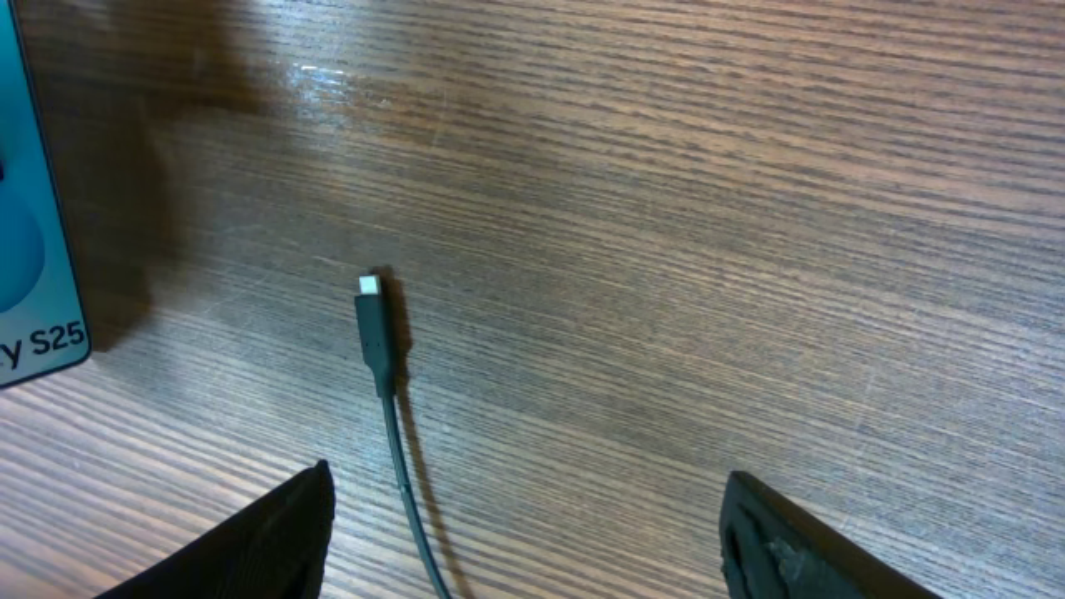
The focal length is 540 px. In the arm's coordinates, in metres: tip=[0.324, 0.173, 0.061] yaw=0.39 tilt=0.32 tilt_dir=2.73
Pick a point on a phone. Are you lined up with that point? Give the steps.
Phone: pixel (45, 343)
Going straight down, the gripper lands at: (582, 368)
Offset right in the image ≈ -0.195 m
Offset up in the image ≈ -0.003 m
Image right, in the arm's axes = (cos(yaw), sin(yaw)) = (cos(0.39), sin(0.39)) = (0.925, 0.380)
Image up, in the arm's axes = (-sin(yaw), cos(yaw)) = (-0.380, 0.925)
Move = offset right * image right + offset up * image up = -0.195 * (0.925, 0.380) + (-0.003) * (-0.380, 0.925) = (-0.179, -0.077) m
New position = tip + move = (0.324, 0.173) + (-0.179, -0.077) = (0.145, 0.096) m
Length of the move = sqrt((-0.179)^2 + (-0.077)^2) = 0.195 m
Lined up (within 0.02 m)? 0.195 >= 0.02, so no
